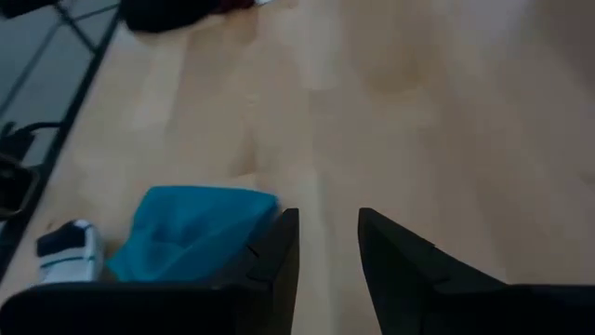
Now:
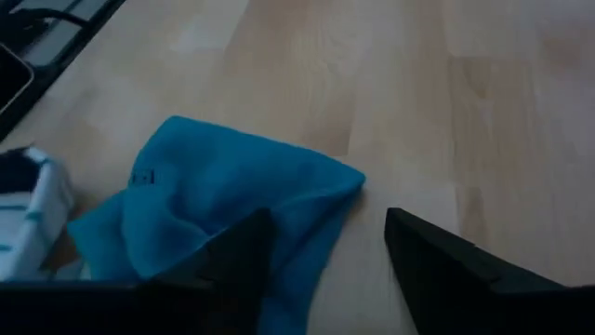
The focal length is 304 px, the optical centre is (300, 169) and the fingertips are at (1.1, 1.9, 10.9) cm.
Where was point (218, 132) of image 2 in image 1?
[182, 190]
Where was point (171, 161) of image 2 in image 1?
[154, 213]
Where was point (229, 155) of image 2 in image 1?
[190, 202]
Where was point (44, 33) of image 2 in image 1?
[32, 142]
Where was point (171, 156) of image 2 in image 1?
[154, 210]
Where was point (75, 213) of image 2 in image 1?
[107, 255]
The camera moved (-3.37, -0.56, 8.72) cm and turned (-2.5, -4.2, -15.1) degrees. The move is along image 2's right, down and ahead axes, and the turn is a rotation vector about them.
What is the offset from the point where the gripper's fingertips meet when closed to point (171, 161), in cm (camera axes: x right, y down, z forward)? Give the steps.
Same point in image 1: (154, 213)
Lens distortion: small
Without the rotation = (154, 213) rotated by (2.5, 4.2, 15.1) degrees = (176, 163)
Disparity in x = 176 − 171 = 5 px, too small to triangulate
Depth by eye ≈ 11.4 cm
Right of the camera = (x − centre x) × depth ÷ focal length = (171 − 300) × 11.4 ÷ 304 = -4.8 cm
Down from the camera = (y − centre y) × depth ÷ focal length = (161 − 169) × 11.4 ÷ 304 = -0.3 cm
Offset = (right, down, depth) − fingertips = (-4.8, -0.3, 11.4) − (1.1, 1.9, 10.9) = (-5.9, -2.2, 0.5) cm
Would the fingertips close on that exact spot? no
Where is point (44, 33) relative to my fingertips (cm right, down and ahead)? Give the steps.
Same point in image 1: (32, 142)
Lens distortion: small
Without the rotation = (32, 142) rotated by (2.5, 4.2, 15.1) degrees = (84, 68)
Disparity in x = 84 − 44 = 40 px
Pixels from centre = 84 − 300 = -216 px
Depth = (focal length × move right − pixels from centre × move ahead) ÷ disparity = (304 × (-3.37) − (-216) × 8.72) ÷ 40 = (-1024.48 − (-1883.52)) ÷ 40 = 859.04 ÷ 40 = 21.5 cm
Right of the camera ≈ -18.4 cm
Down from the camera ≈ -9.7 cm
Offset = (right, down, depth) − fingertips = (-18.4, -9.7, 21.5) − (1.1, 1.9, 10.9) = (-19.5, -11.6, 10.6) cm
Would the fingertips close on that exact spot? no
